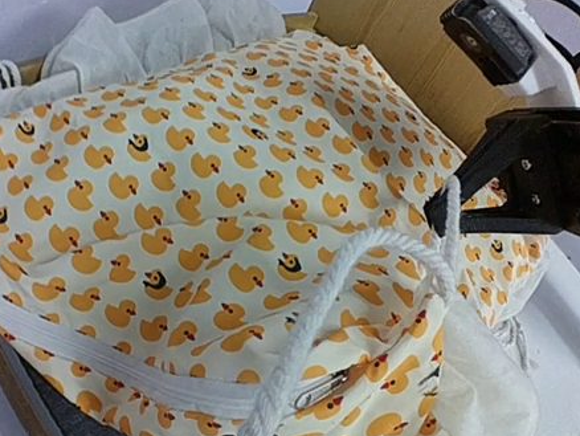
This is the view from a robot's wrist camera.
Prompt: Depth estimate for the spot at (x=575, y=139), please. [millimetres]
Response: I'd say 212 millimeters.

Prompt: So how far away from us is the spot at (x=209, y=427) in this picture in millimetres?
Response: I'd estimate 158 millimeters.

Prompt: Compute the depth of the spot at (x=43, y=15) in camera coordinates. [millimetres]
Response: I'd say 395 millimeters.

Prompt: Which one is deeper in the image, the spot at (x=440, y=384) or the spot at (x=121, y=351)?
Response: It would be the spot at (x=121, y=351).

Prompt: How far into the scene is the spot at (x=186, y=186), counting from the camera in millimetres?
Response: The spot at (x=186, y=186) sits about 247 millimeters away.

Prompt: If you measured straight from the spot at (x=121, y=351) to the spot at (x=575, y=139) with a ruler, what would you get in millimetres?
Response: Somewhere around 267 millimeters.

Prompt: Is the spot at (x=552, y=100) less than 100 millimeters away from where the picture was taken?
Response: No.

